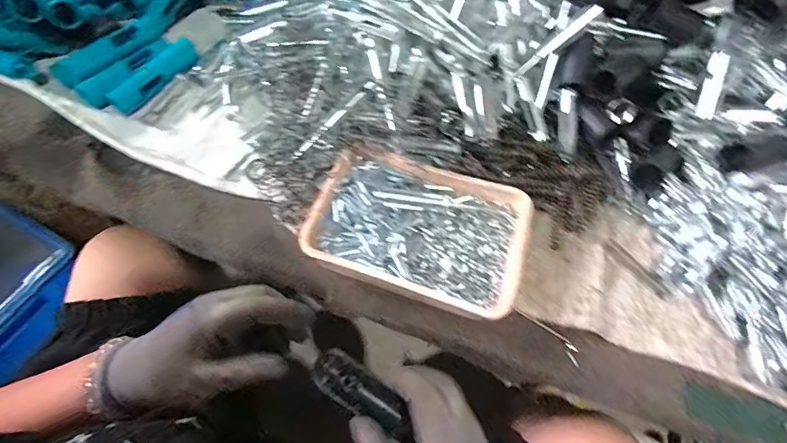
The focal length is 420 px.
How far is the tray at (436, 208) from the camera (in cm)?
41.9
